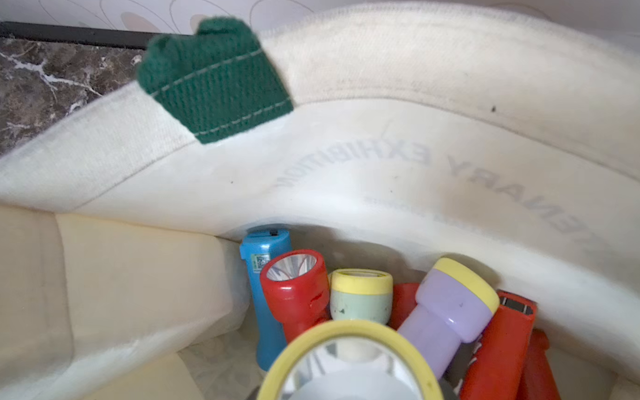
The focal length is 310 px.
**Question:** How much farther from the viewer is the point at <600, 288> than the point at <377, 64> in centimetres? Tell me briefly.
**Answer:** About 3.2 centimeters.

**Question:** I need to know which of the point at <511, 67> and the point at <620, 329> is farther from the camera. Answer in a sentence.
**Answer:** It would be the point at <620, 329>.

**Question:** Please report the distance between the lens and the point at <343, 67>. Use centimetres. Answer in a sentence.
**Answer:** I'd estimate 9.6 centimeters.

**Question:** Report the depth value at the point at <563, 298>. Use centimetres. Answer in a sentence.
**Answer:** It's about 15.7 centimeters away.

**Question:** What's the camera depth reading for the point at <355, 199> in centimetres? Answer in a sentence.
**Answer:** It's roughly 17.4 centimeters from the lens.

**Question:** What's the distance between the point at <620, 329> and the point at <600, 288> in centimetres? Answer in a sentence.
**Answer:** The distance is about 4.1 centimeters.

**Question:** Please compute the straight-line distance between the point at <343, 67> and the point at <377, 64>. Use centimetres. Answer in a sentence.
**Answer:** It comes to 1.0 centimeters.

